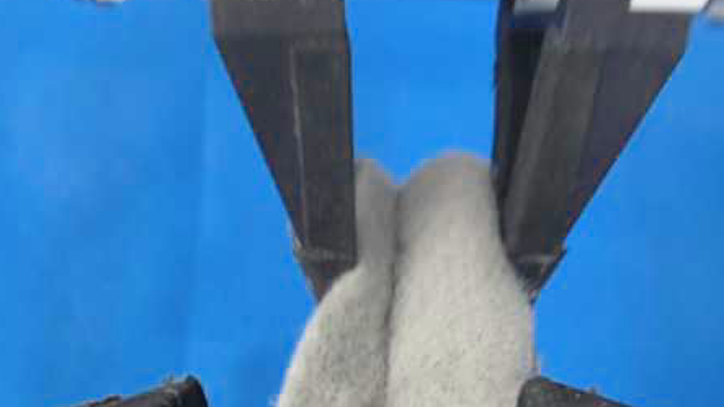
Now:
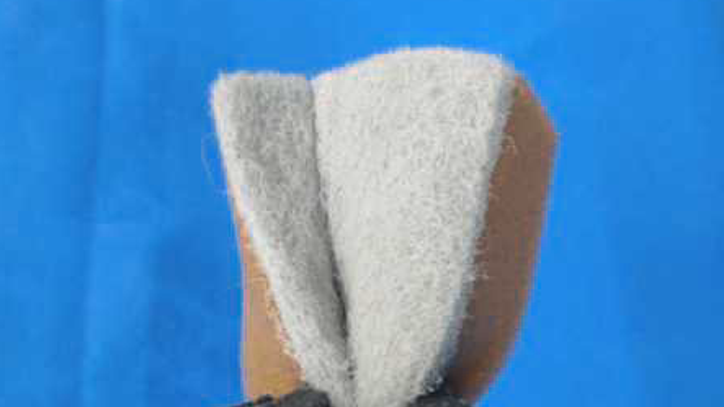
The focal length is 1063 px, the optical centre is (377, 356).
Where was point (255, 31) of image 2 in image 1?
hidden
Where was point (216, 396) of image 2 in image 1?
out of view
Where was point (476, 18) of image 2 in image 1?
hidden
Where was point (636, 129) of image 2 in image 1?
[657, 291]
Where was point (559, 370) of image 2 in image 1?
out of view
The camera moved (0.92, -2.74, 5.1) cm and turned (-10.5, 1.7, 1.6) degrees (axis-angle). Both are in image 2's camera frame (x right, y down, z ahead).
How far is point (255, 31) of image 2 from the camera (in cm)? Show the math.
Match in image 1: hidden, so can't triangulate
Depth by eye: about 36.4 cm
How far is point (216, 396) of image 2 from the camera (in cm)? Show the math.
Match in image 1: out of view, so can't triangulate
Depth by eye: about 31.4 cm
